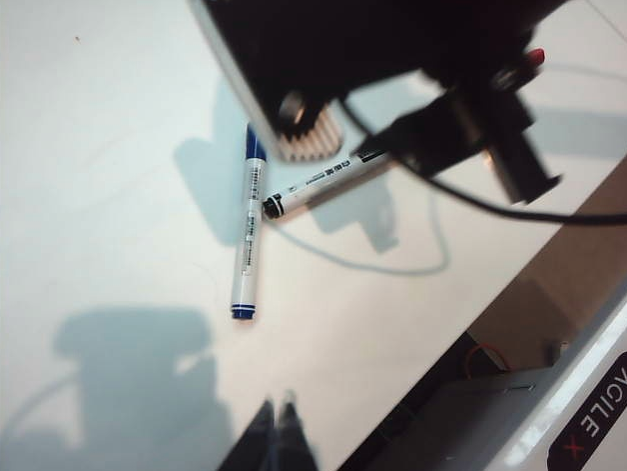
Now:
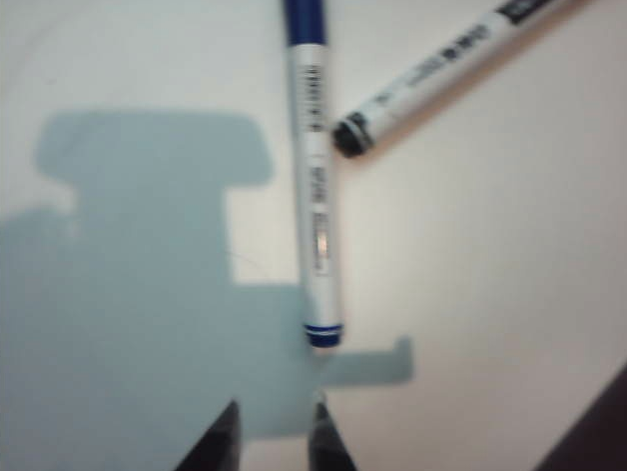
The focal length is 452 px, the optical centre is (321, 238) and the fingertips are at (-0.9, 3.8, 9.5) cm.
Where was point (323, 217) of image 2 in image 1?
[251, 243]
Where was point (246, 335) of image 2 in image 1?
[195, 311]
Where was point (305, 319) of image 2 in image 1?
[233, 302]
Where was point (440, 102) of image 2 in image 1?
[326, 197]
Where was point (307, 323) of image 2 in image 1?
[233, 303]
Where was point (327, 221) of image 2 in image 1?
[253, 245]
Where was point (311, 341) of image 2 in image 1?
[234, 314]
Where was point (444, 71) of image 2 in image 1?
[325, 179]
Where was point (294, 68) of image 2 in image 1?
[247, 169]
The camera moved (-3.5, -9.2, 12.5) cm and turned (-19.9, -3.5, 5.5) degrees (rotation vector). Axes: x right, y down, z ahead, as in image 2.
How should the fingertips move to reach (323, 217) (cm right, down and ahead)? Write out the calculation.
Same point in image 1: (251, 243)
Lens distortion: small
With the camera's turn undone = (251, 243) rotated by (19.9, 3.5, -5.5) degrees = (269, 87)
Disparity in y = 87 - 217 = -130 px
Pixels from centre = 87 - 238 = -151 px
Depth = (focal length · move down - pixels from centre · move ahead) / disparity = (452 · (-9.2) - (-151) · 12.5) / (-130) = (-4158.4 - (-1887.5)) / (-130) = -2270.9 / (-130) = 17.5 cm
Right of the camera = (x - centre x) · depth / focal length = (323 - 321) · 17.5 / 452 = 0.1 cm
Down from the camera = (y - centre y) · depth / focal length = (217 - 238) · 17.5 / 452 = -0.8 cm
Offset = (right, down, depth) - fingertips = (0.1, -0.8, 17.5) - (-0.9, 3.8, 9.5) = (1.0, -4.6, 8.0) cm
Between the fingers? no
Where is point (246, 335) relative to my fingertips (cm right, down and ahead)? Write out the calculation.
Same point in image 1: (195, 311)
Lens distortion: small
With the camera's turn undone = (195, 311) rotated by (19.9, 3.5, -5.5) degrees = (224, 163)
Disparity in y = 163 - 335 = -172 px
Pixels from centre = 163 - 238 = -75 px
Depth = (focal length · move down - pixels from centre · move ahead) / disparity = (452 · (-9.2) - (-75) · 12.5) / (-172) = (-4158.4 - (-937.5)) / (-172) = -3220.9 / (-172) = 18.7 cm
Right of the camera = (x - centre x) · depth / focal length = (246 - 321) · 18.7 / 452 = -3.1 cm
Down from the camera = (y - centre y) · depth / focal length = (335 - 238) · 18.7 / 452 = 4.0 cm
Offset = (right, down, depth) - fingertips = (-3.1, 4.0, 18.7) - (-0.9, 3.8, 9.5) = (-2.2, 0.2, 9.2) cm
Between the fingers? no
